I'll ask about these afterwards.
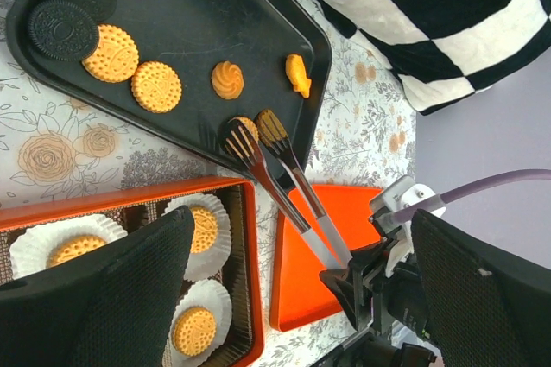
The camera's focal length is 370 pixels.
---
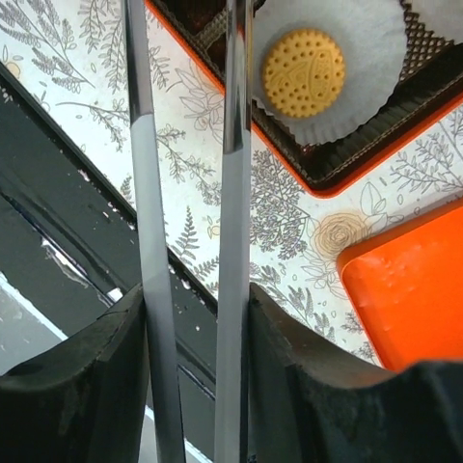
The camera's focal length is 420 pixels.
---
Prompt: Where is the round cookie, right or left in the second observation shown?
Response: right

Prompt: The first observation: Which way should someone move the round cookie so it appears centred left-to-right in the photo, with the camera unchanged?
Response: right

